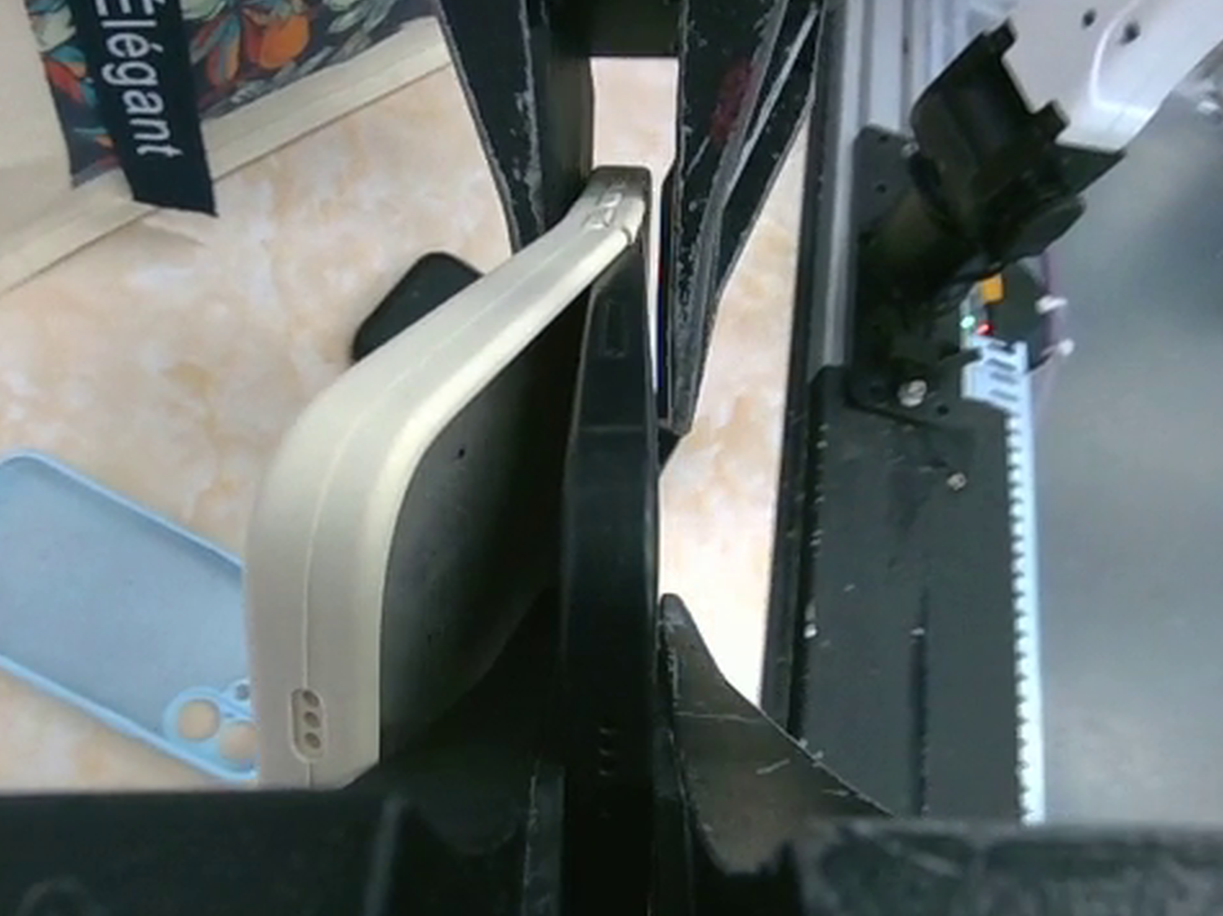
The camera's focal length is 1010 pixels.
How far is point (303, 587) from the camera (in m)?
0.081
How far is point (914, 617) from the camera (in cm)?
49.5
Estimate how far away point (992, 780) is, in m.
0.472
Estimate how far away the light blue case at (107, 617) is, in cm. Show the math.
Physical size: about 7.6 cm
Edge pixels: (64, 699), (160, 519)
Apparent size = sqrt((160 - 64)^2 + (699 - 519)^2) = 204 px
Distance = focal length * physical size / apparent size = 1010 * 7.6 / 204 = 37.6 cm
